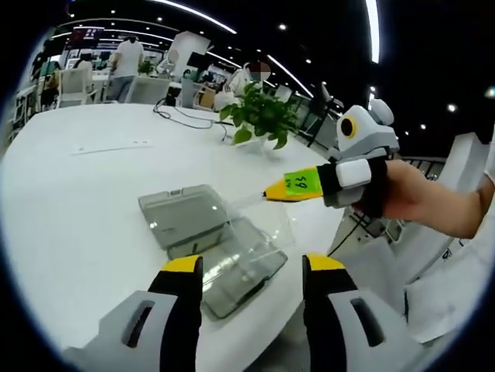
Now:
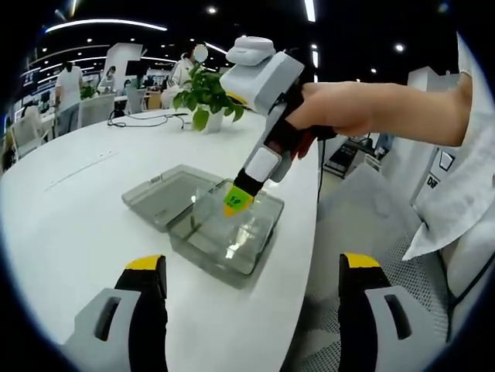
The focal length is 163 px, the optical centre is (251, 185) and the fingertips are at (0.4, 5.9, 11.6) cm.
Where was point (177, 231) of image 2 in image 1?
[177, 253]
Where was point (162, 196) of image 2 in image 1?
[176, 212]
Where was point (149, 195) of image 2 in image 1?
[164, 205]
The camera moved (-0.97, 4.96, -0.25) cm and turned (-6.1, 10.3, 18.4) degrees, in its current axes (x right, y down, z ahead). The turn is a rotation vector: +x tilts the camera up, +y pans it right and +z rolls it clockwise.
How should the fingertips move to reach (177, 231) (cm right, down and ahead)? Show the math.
In image 1: (177, 253)
Lens distortion: too large to triangulate
Depth ≈ 19.6 cm
Right of the camera ≈ -9.8 cm
Down from the camera ≈ 6.1 cm
Offset = (right, down, depth) - fingertips = (-9.8, 6.1, 19.6) - (0.4, 5.9, 11.6) = (-10.2, 0.2, 8.0) cm
Would closing now pinch that exact spot? no
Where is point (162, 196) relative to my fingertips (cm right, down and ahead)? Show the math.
In image 1: (176, 212)
Lens distortion: too large to triangulate
Depth ≈ 24.5 cm
Right of the camera ≈ -15.0 cm
Down from the camera ≈ 1.9 cm
Offset = (right, down, depth) - fingertips = (-15.0, 1.9, 24.5) - (0.4, 5.9, 11.6) = (-15.4, -4.0, 12.9) cm
Would closing now pinch that exact spot? no
